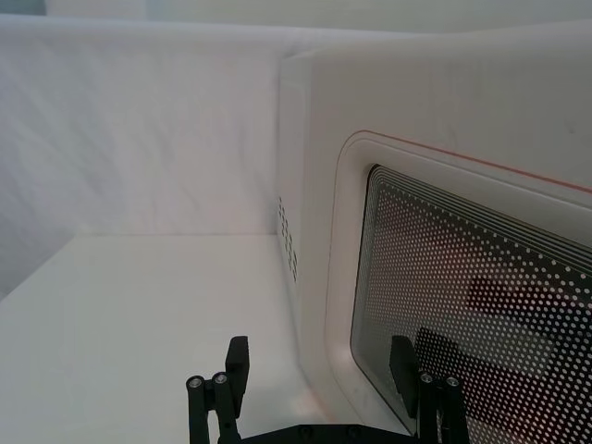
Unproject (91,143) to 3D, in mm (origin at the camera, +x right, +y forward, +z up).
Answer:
(-283, 496, 107)

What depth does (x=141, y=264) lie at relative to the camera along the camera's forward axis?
1.548 feet

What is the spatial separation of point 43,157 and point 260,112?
0.988 feet

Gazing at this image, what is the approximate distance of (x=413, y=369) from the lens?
0.521 feet

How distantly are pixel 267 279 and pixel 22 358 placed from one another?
9.70 inches

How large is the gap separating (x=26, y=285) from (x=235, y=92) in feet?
1.13

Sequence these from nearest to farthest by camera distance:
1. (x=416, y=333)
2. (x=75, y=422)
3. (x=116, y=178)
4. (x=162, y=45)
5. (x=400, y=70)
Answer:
(x=400, y=70)
(x=416, y=333)
(x=75, y=422)
(x=162, y=45)
(x=116, y=178)

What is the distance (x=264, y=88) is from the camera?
0.49 m

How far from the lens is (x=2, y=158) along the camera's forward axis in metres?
0.49

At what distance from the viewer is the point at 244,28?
0.47m

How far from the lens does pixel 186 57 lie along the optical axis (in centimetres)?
46.9

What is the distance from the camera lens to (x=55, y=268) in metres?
0.45

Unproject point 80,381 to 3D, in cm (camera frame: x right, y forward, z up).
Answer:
(-17.5, 28.9, -12.7)

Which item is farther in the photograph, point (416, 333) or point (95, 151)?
point (95, 151)

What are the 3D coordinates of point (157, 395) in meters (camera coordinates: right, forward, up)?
(-0.109, 0.280, -0.133)

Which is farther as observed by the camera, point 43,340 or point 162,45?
point 162,45

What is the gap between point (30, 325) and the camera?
1.149ft

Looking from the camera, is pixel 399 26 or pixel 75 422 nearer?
pixel 75 422

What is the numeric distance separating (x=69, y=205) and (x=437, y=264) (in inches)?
21.25

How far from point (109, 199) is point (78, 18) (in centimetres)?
23.4

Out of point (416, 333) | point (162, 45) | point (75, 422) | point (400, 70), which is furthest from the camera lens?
point (162, 45)

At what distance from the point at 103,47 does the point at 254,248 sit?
32.2 cm

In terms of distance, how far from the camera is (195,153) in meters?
0.52
